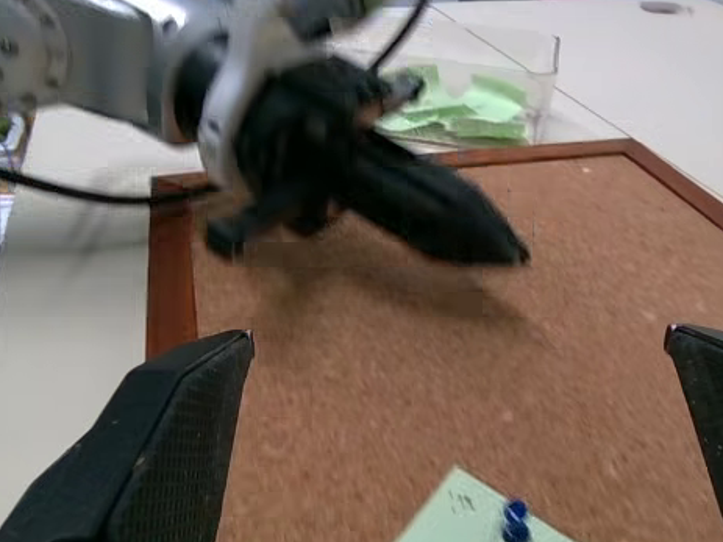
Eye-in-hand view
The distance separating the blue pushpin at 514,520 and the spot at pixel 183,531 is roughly 0.109 m.
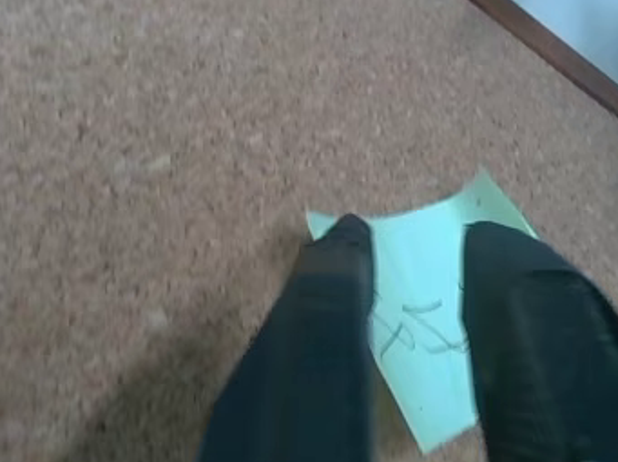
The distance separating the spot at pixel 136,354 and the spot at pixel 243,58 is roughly 0.087 m.
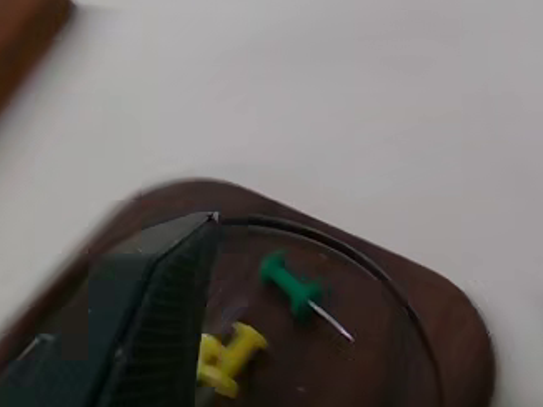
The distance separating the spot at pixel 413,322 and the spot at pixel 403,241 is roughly 0.027 m.
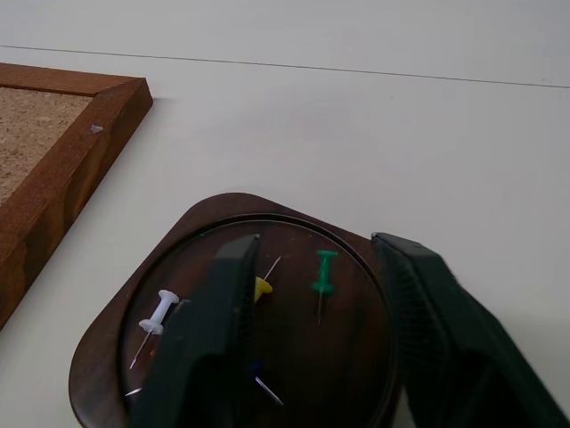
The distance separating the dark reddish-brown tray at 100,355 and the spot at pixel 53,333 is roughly 0.025 m.
